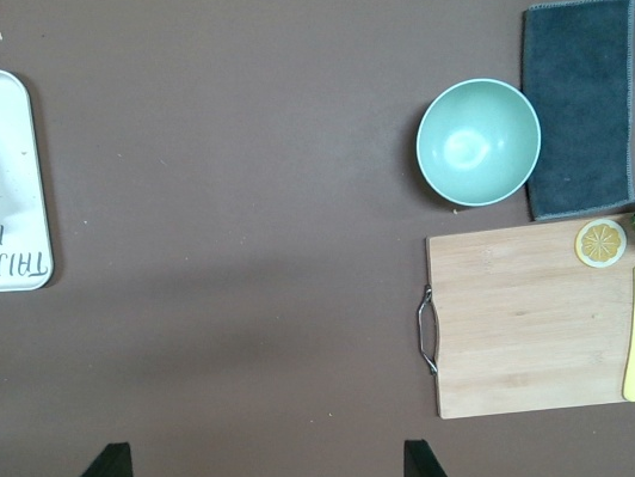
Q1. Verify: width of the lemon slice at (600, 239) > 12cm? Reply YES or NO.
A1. NO

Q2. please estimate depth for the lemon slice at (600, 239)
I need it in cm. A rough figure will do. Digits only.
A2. 55

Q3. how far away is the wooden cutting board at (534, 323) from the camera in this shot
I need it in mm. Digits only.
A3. 568

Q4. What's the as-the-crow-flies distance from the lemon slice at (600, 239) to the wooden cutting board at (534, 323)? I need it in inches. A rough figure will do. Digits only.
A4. 5

